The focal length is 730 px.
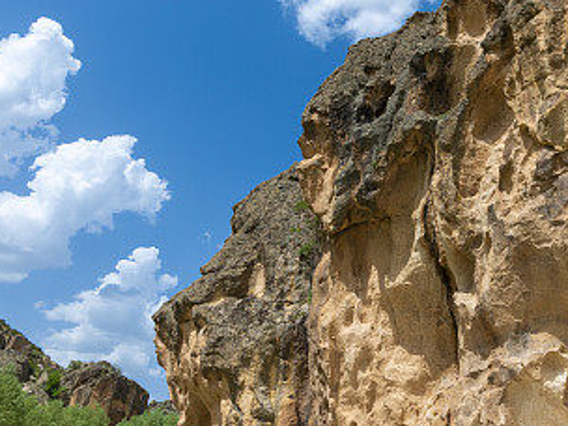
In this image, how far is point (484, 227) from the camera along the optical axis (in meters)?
13.0

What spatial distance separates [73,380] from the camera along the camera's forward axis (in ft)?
255

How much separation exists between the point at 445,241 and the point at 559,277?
282 centimetres

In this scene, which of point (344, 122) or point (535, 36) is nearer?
point (535, 36)

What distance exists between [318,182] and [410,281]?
493 cm

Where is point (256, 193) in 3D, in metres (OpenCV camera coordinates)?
(-0.81, -0.74, 25.93)

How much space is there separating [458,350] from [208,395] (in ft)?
28.9

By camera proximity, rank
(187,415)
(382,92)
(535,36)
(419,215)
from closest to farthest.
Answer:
(535,36) → (419,215) → (382,92) → (187,415)

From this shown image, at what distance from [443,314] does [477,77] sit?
4.94 meters

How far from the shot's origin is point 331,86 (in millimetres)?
20361

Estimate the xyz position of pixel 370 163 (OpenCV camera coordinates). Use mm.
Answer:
(2008, -1133, 16394)

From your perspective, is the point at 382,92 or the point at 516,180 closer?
the point at 516,180

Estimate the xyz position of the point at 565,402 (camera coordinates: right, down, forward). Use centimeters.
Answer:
(463, 310, 1176)

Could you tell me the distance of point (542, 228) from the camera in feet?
38.7

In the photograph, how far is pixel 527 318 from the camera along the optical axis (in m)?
12.2

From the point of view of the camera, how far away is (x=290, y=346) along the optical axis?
60.1 feet

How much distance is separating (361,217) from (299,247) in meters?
4.10

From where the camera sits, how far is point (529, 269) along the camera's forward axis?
39.6 feet

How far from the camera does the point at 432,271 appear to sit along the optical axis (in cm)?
1512

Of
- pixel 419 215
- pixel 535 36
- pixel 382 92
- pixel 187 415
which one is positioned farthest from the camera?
pixel 187 415

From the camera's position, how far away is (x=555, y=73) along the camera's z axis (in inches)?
477

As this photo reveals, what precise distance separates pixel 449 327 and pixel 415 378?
123cm

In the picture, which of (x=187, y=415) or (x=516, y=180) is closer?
(x=516, y=180)
